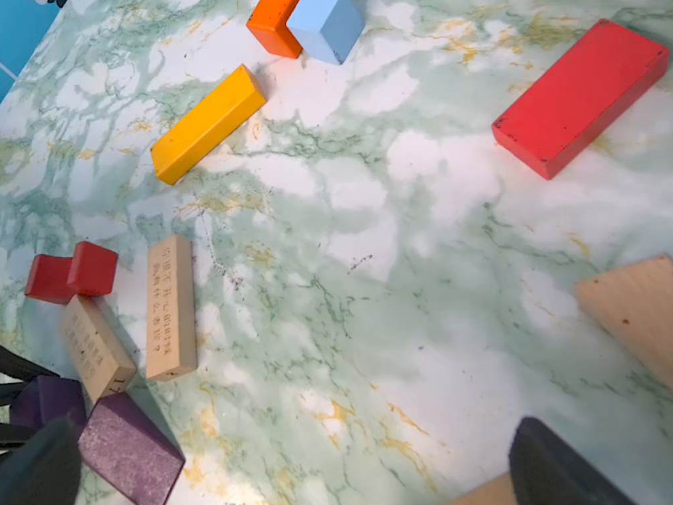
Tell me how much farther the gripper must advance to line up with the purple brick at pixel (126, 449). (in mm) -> The purple brick at pixel (126, 449) is 85 millimeters ahead.
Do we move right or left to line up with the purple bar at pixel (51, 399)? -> It's left for the purple bar at pixel (51, 399).
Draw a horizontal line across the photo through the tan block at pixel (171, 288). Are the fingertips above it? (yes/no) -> No.
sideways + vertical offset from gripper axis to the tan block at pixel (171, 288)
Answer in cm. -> Aligning the claw with the tan block at pixel (171, 288) in the gripper's own frame takes 6.5 centimeters left and 7.4 centimeters down.
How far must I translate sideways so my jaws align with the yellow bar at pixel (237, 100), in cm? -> It's 3.1 centimeters left.
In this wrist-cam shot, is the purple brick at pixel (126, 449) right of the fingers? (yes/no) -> No.
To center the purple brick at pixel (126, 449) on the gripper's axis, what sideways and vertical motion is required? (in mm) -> To center the purple brick at pixel (126, 449) on the tool axis, the gripper moves 81 millimeters left and 125 millimeters down.
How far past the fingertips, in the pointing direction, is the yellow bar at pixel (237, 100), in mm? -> That'd be 220 millimeters.
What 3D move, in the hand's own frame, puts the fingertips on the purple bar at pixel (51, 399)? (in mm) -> Using the gripper's own axes, the move from the fingertips to the purple bar at pixel (51, 399) is 140 millimeters left, 137 millimeters down and 123 millimeters forward.
